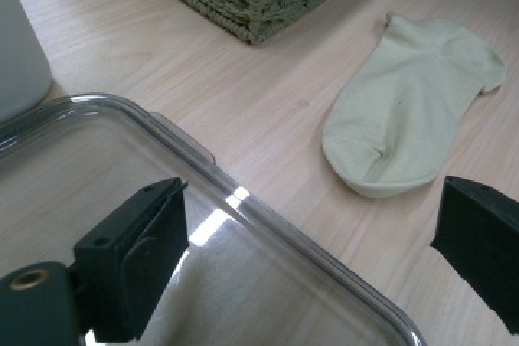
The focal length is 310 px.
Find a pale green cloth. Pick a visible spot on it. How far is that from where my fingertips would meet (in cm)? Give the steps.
Where the fingertips would meet: at (308, 193), depth ≈ 11.4 cm
Pale green cloth: at (433, 65), depth ≈ 22.6 cm
Forward = object depth - fingertip depth = 22.6 - 11.4 = 11.2 cm
Right of the fingertips ≈ 10.1 cm
Down from the fingertips ≈ -8.6 cm
Straight-line distance = sqrt(forward^2 + right^2 + down^2) = sqrt(11.2^2 + 10.1^2 + (-8.6)^2) = 17.4 cm
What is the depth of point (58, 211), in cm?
12.5
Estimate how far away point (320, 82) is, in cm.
19.5
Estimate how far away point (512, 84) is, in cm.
23.5
